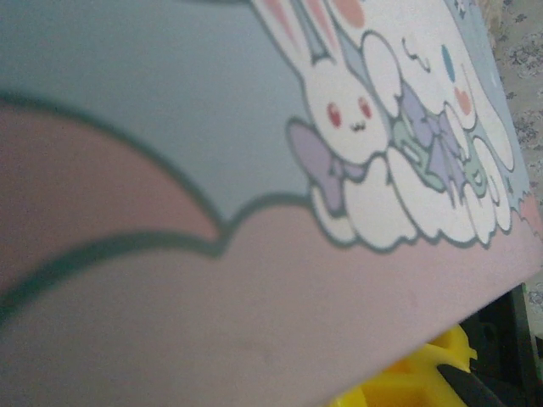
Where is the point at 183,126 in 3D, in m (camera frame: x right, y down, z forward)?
(-0.011, -0.009, 0.040)

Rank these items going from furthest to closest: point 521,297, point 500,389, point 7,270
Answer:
point 521,297 > point 500,389 > point 7,270

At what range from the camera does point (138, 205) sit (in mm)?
36

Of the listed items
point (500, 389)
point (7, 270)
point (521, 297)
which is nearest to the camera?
point (7, 270)

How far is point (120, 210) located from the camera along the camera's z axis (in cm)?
3.5

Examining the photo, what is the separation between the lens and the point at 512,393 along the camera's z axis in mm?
115

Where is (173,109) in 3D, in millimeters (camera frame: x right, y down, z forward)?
(-12, -11, 40)

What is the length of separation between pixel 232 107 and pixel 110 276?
0.98 inches

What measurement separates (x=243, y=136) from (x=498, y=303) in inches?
5.55

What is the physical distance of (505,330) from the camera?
0.423 feet

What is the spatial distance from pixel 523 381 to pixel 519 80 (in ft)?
1.899

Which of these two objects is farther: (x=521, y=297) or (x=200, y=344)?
(x=521, y=297)

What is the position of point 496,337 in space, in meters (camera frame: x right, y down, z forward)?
(0.087, 0.052, 0.129)

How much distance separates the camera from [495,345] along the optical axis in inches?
5.01

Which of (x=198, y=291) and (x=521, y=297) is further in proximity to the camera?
(x=521, y=297)

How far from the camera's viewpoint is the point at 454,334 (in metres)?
0.118

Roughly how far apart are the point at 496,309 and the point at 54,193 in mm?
157

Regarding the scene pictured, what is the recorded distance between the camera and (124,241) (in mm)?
34

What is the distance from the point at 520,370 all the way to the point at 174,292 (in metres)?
0.141

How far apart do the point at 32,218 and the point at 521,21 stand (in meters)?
0.697

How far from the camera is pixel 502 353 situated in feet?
0.412

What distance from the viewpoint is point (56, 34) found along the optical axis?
0.034 m
